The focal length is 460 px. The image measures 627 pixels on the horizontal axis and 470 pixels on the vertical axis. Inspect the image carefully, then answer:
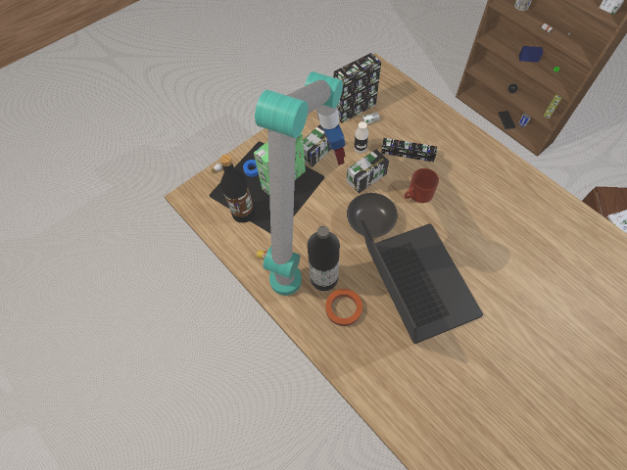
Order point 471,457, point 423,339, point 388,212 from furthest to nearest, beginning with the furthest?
point 388,212
point 423,339
point 471,457

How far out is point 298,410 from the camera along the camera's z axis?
2146mm

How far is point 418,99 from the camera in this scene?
1.78 m

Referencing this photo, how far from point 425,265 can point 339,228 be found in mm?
305

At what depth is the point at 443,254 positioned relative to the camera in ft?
4.76

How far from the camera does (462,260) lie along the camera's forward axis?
145.1 cm

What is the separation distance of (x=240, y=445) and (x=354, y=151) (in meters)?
1.41

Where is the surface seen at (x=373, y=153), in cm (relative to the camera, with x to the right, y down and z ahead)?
(20.7, -28.1, 156.1)

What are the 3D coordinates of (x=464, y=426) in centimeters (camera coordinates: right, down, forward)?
(41.0, 51.7, 122.5)

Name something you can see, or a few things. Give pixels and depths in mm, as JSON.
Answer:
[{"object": "laptop", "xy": [422, 282], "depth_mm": 1408}, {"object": "bottle", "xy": [323, 258], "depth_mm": 1212}, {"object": "box", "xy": [358, 86], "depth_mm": 1613}]

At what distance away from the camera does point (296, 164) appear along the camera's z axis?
5.085 ft

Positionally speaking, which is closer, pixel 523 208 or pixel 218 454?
pixel 523 208

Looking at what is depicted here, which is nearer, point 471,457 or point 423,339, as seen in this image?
point 471,457

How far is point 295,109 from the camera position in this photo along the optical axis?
87.1 centimetres

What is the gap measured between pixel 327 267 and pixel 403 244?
1.087ft

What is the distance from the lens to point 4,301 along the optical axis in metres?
2.45

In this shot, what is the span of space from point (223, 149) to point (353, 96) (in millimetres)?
1421

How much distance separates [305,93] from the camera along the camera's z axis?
100.1 centimetres
